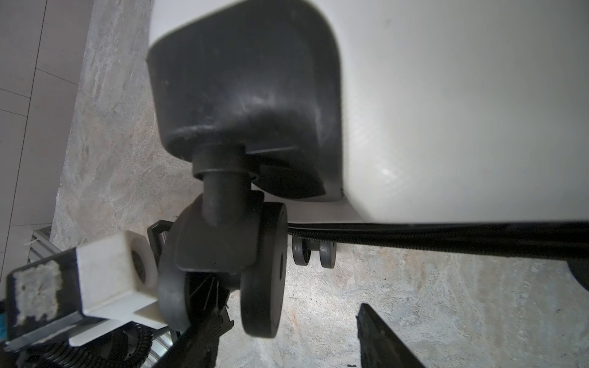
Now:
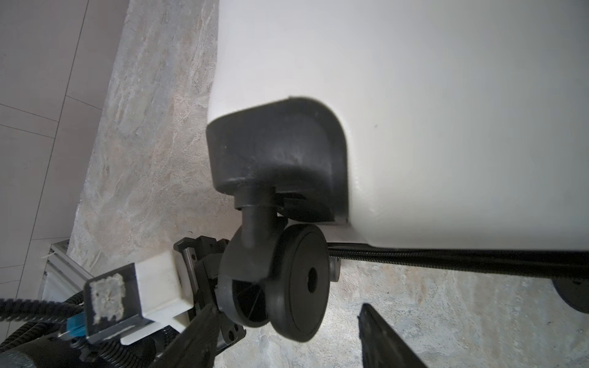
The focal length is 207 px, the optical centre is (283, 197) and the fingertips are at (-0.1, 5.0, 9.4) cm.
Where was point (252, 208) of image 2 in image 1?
[215, 174]
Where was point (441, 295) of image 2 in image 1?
[443, 282]
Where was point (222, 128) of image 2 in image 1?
[162, 56]
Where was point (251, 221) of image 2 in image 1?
[214, 192]
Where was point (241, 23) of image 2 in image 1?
out of view
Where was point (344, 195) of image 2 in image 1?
[337, 150]
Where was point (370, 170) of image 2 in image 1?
[375, 101]
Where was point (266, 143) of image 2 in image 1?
[222, 72]
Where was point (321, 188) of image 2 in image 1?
[304, 139]
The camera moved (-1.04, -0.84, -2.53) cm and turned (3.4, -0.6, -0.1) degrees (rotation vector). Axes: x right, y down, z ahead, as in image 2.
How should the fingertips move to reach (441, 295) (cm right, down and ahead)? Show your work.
Match in image 1: (443, 282)
Lens distortion: small, but non-square pixels can throw off triangulation
Estimated depth ≈ 24.5 cm
Right of the camera ≈ 18.8 cm
Down from the camera ≈ 10.8 cm
Offset = (right, down, depth) - fingertips = (18.8, 10.8, 24.5) - (-0.1, 5.0, 9.4) = (18.9, 5.8, 15.1) cm
Between the fingers? no
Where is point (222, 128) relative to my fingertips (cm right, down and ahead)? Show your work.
Match in image 1: (162, 56)
Lens distortion: small
With the camera's turn undone = (162, 56) rotated by (-3.4, 0.6, 0.1) degrees = (170, 74)
Disparity in y = 74 - 128 = -54 px
Pixels from centre = 74 - 197 = -123 px
Depth = (focal length · move down - pixels from centre · move ahead) / disparity = (207 · (-0.84) - (-123) · (-2.53)) / (-54) = (-173.88 - 311.19) / (-54) = -485.07 / (-54) = 9.0 cm
Right of the camera ≈ -2.7 cm
Down from the camera ≈ -2.8 cm
Offset = (right, down, depth) - fingertips = (-2.7, -2.8, 9.0) - (-0.1, 5.0, 9.4) = (-2.6, -7.8, -0.4) cm
Between the fingers? no
